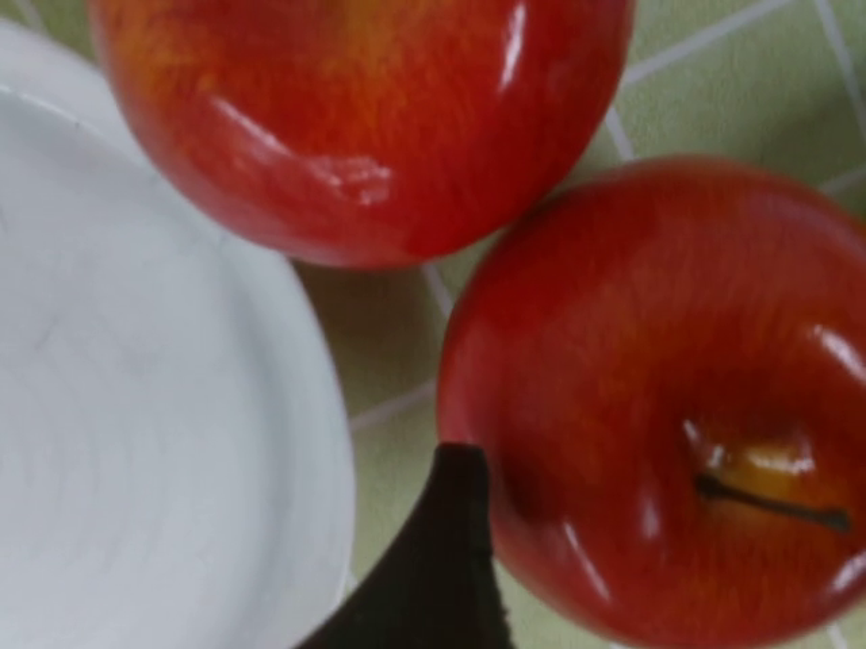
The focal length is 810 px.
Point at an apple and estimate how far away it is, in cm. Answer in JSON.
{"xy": [359, 134], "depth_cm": 10.2}
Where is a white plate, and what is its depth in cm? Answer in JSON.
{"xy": [179, 480], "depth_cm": 17.7}
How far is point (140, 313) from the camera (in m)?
0.170
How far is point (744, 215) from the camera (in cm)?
11.6
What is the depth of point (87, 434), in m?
0.175
